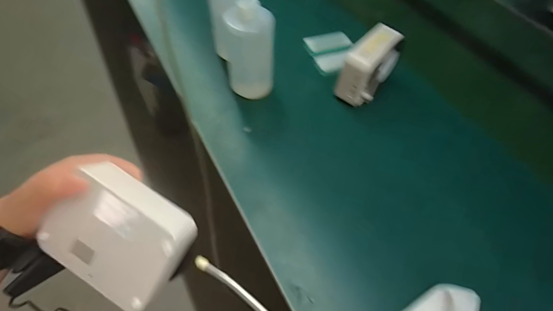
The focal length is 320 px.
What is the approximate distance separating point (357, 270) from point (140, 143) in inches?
49.44

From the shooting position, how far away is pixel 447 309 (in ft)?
1.221

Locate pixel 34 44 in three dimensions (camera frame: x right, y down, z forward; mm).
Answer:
(-1453, -666, 1897)

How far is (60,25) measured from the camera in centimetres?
194.5

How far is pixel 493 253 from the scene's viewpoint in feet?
1.480

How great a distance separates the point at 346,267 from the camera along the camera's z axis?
0.644 metres

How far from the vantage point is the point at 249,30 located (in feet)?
1.546

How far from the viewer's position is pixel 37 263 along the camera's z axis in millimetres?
334

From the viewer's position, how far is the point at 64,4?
76.74 inches

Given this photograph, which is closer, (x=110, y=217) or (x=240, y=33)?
(x=110, y=217)

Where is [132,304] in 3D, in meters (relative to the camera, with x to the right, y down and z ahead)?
(-0.133, 0.138, 0.292)

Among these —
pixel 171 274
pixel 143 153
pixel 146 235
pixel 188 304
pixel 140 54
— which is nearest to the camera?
pixel 146 235

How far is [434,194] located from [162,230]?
489 mm

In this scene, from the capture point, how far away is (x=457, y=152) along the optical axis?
568mm

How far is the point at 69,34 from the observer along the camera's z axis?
1973 mm

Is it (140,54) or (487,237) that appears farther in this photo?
(140,54)

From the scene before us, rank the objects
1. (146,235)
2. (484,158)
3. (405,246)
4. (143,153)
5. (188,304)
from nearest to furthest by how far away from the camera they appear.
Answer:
(146,235), (484,158), (405,246), (188,304), (143,153)

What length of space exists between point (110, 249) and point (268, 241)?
454mm

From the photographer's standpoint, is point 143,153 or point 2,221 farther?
point 143,153

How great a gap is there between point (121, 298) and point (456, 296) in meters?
0.367

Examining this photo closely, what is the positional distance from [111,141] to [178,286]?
3.076 ft

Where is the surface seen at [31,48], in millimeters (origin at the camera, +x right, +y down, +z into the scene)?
(-1465, -637, 1885)

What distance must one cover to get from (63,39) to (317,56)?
2.010m
